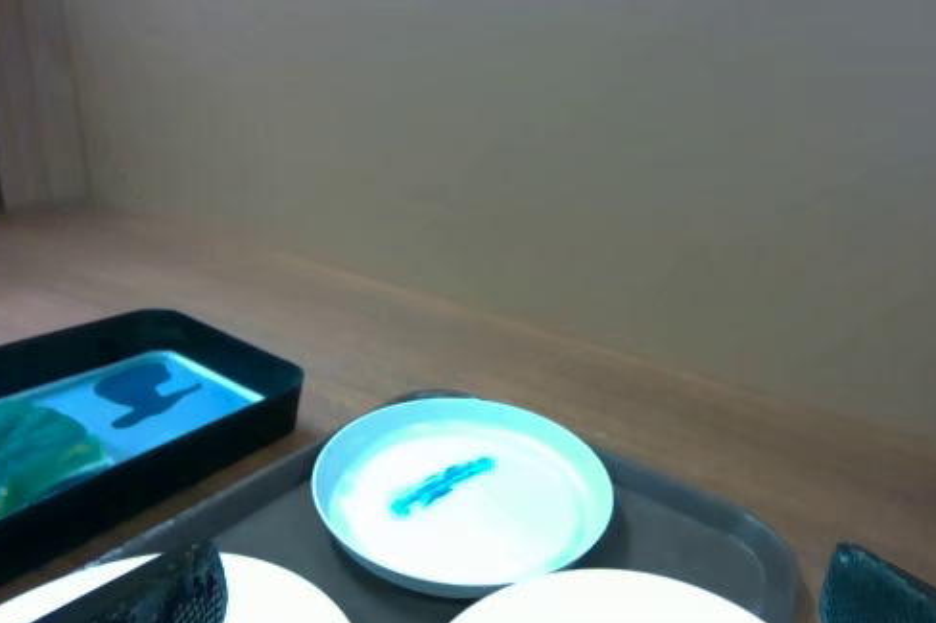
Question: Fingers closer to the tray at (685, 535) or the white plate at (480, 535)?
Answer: The white plate

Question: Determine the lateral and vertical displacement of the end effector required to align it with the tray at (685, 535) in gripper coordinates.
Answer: 10.1 cm to the right, then 20.5 cm down

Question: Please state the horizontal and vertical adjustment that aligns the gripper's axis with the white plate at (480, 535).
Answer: 2.7 cm to the left, then 18.4 cm down

